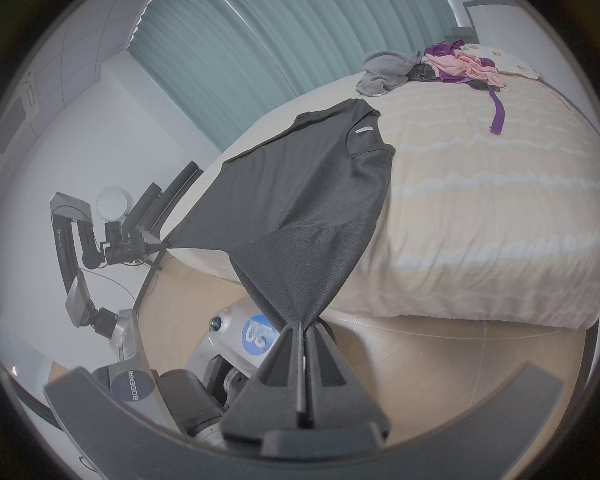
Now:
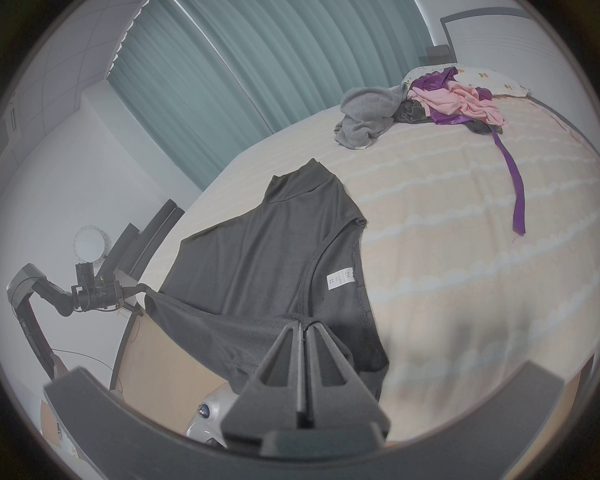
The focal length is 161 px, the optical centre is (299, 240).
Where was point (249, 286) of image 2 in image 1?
[281, 175]
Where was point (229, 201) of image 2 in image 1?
[258, 142]
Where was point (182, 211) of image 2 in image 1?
[202, 171]
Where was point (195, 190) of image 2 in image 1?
[216, 151]
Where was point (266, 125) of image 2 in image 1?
[291, 89]
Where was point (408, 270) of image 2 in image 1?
[404, 145]
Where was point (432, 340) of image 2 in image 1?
[424, 173]
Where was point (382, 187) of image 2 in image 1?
[389, 113]
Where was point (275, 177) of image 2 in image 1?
[303, 115]
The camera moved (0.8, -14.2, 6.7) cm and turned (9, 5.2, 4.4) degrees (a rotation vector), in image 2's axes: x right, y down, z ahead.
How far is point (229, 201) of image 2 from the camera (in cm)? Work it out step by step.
In image 1: (258, 142)
Lens distortion: too large to triangulate
Estimated depth: about 54.8 cm
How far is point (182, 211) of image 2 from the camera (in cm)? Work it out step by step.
In image 1: (202, 171)
Lens distortion: too large to triangulate
Estimated depth: about 204.0 cm
